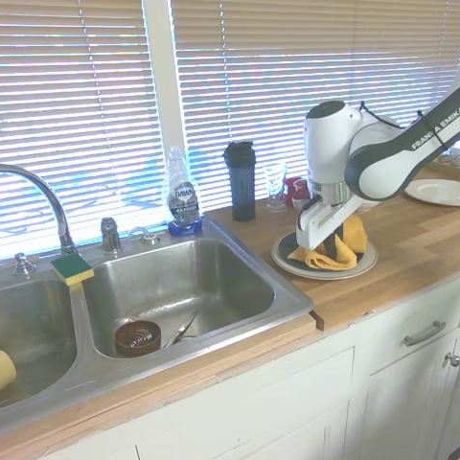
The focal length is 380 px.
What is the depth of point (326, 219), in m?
0.754
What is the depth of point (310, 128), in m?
0.656
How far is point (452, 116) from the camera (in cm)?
52.6
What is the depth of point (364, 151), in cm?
58.2
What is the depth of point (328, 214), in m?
0.755
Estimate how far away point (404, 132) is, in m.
0.561
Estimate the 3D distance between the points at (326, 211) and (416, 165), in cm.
21.0
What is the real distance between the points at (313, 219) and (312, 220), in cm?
0.3
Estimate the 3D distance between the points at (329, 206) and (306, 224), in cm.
6.4
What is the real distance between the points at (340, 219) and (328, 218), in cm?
5.0
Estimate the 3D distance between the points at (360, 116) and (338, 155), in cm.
7.4
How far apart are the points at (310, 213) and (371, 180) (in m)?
0.164
